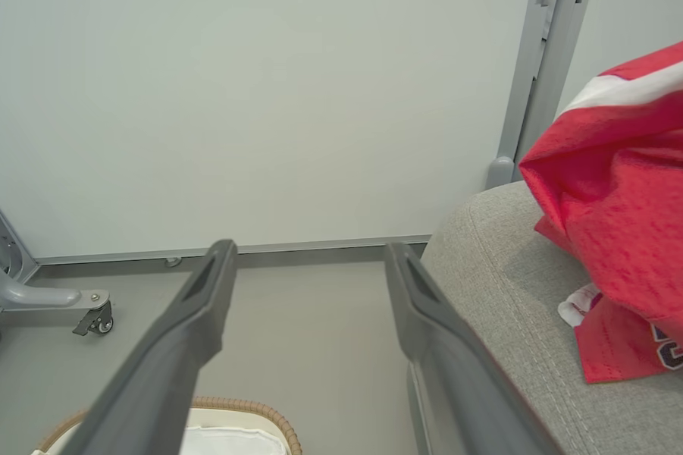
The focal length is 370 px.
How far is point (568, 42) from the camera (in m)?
0.523
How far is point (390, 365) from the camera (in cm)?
59.5
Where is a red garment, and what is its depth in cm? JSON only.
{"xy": [652, 166], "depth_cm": 18.7}
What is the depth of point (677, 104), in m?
0.172
